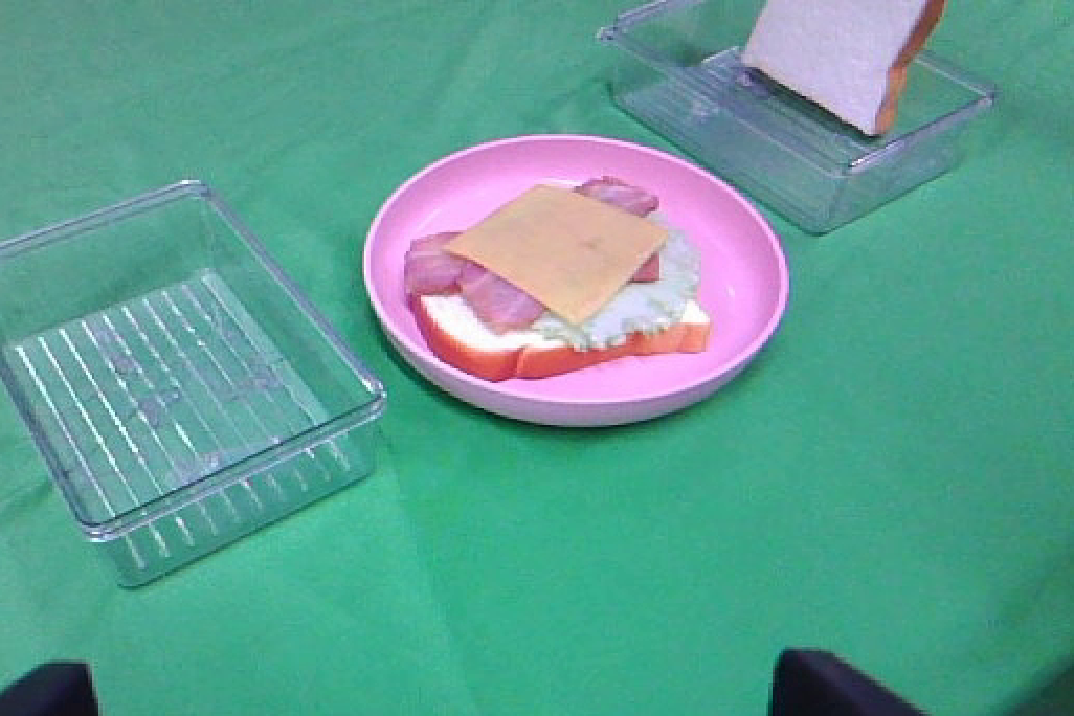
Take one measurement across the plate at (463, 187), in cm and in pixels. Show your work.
Actual size ≈ 20.9 cm
Edges: (365, 280), (788, 280)
Apparent size = 788 - 365 = 423 px
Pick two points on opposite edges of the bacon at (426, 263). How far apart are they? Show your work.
Actual size ≈ 3.0 cm
Edges: (405, 263), (463, 263)
Apparent size = 463 - 405 = 58 px
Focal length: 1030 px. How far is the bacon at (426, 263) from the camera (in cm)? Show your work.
Depth = focal length × actual size / apparent size = 1030 × 3.0 / 58 = 53.3 cm
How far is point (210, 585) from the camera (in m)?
0.43
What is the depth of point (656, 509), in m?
0.45
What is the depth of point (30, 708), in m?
0.10
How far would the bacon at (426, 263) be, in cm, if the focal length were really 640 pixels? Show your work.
Depth = focal length × actual size / apparent size = 640 × 3.0 / 58 = 33.1 cm
